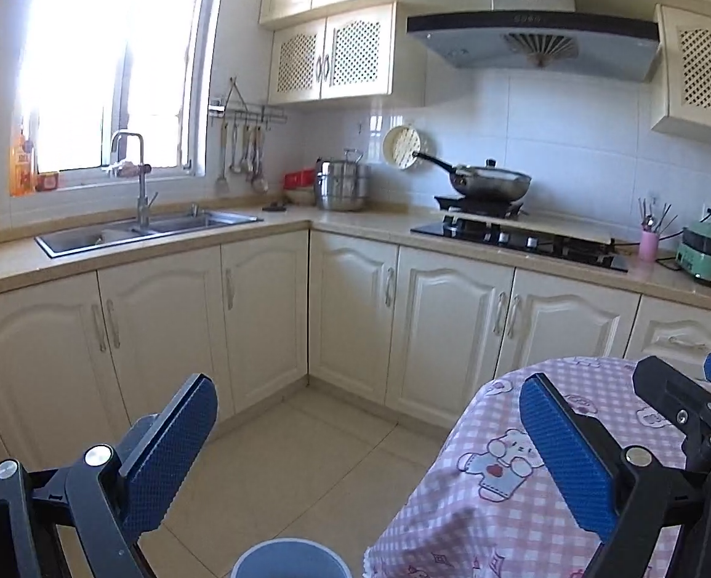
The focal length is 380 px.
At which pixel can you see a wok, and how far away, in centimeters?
(487, 181), 126.6 centimeters

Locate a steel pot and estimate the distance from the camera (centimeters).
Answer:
[342, 187], 174.1 centimeters

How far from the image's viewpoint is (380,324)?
142.2 centimetres

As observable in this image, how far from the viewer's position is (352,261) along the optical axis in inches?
56.19

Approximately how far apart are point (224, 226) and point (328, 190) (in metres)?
0.634

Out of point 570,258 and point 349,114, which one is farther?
point 349,114

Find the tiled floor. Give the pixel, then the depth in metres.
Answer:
[305,461], 1.277 metres

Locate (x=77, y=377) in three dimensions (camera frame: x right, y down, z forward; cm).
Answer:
(-76.3, 25.0, 82.1)

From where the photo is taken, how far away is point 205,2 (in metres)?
1.398

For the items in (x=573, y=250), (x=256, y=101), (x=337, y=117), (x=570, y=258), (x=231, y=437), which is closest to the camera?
(x=570, y=258)

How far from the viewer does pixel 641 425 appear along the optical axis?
0.415 m

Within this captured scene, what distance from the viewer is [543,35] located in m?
0.970

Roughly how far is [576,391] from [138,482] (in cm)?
61.0

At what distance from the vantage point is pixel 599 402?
0.482 metres

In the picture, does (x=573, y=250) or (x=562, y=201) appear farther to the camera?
(x=562, y=201)

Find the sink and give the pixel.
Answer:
[145,231]

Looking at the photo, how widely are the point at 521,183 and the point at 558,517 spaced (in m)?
1.228

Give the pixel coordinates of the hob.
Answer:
(522,239)

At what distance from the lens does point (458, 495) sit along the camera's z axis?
0.370 meters

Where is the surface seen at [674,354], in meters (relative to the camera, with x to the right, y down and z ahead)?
(0.944, 0.211, 0.826)

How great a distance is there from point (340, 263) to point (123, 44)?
4.513ft

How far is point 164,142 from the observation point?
1.602 metres

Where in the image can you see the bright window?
(116, 54)
